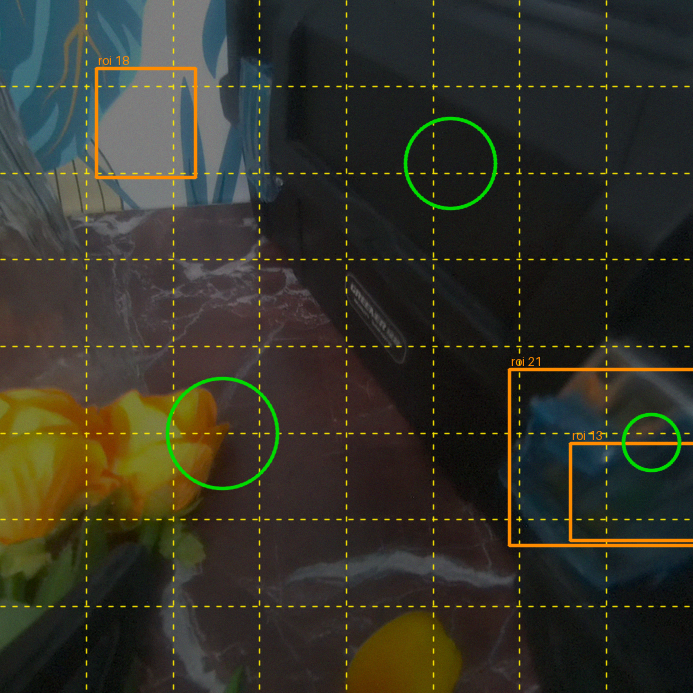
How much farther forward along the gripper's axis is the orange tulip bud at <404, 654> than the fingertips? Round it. 2 centimetres
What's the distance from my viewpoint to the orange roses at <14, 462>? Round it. 15 centimetres
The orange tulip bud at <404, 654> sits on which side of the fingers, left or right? right
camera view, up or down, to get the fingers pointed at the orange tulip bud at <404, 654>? down
